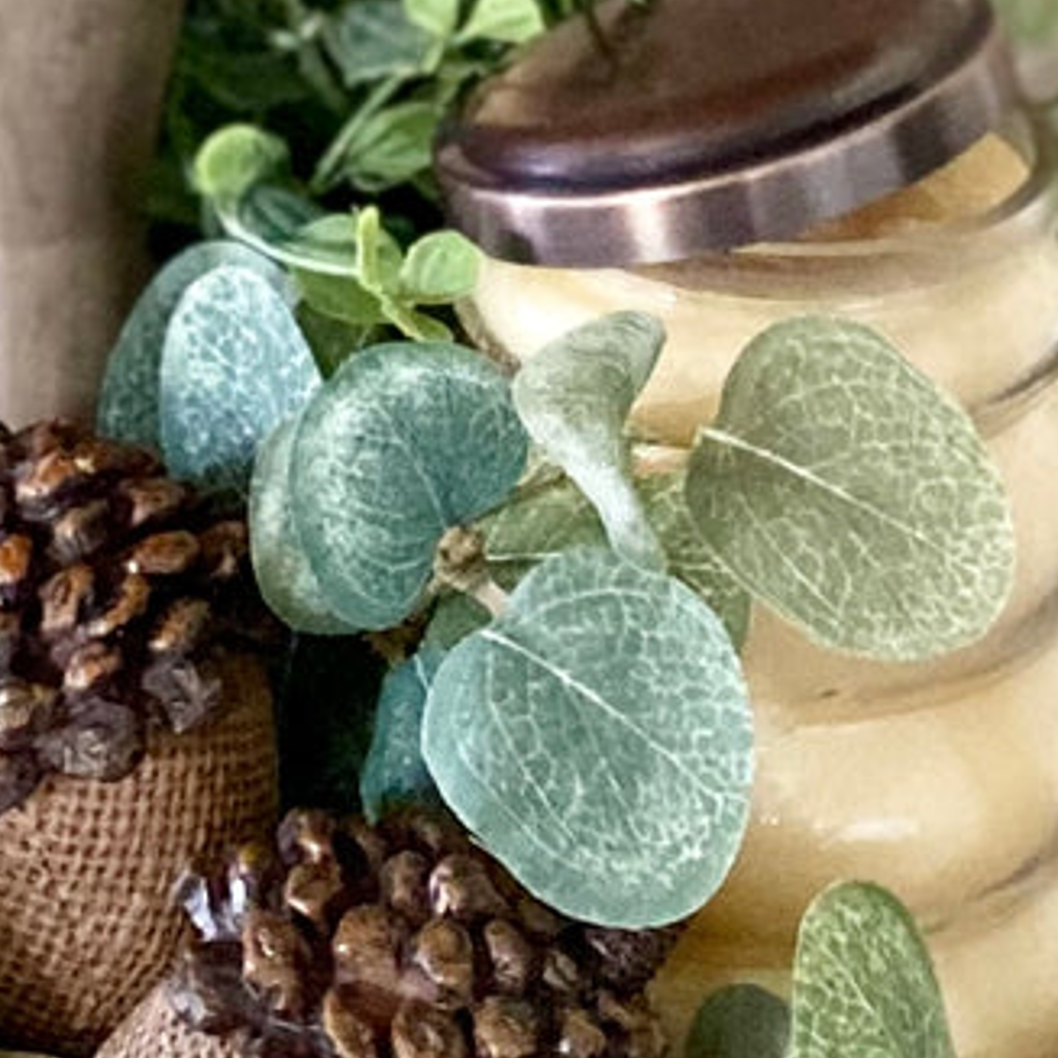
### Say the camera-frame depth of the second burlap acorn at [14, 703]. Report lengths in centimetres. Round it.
58 centimetres

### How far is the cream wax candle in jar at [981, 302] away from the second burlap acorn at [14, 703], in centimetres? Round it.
15 centimetres

